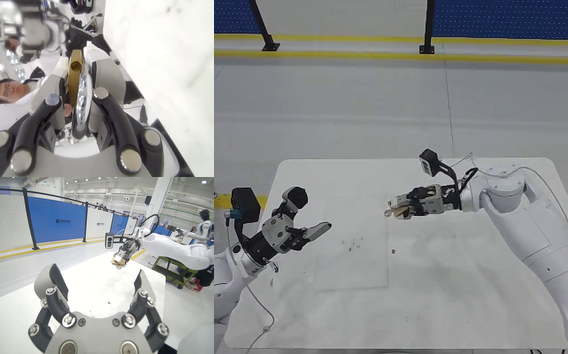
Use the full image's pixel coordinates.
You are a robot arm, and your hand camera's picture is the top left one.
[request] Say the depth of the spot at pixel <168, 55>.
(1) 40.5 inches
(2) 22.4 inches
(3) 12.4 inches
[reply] (3) 12.4 inches
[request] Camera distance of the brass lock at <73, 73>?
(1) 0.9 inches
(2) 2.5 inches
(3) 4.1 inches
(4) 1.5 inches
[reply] (3) 4.1 inches
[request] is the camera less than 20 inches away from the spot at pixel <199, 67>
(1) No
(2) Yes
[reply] (2) Yes
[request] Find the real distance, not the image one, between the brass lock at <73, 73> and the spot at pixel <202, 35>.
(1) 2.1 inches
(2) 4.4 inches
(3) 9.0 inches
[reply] (3) 9.0 inches
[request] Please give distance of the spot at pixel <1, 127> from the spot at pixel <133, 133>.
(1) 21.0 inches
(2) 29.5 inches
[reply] (1) 21.0 inches
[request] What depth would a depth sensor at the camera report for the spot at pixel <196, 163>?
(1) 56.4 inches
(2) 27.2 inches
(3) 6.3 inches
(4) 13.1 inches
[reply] (4) 13.1 inches
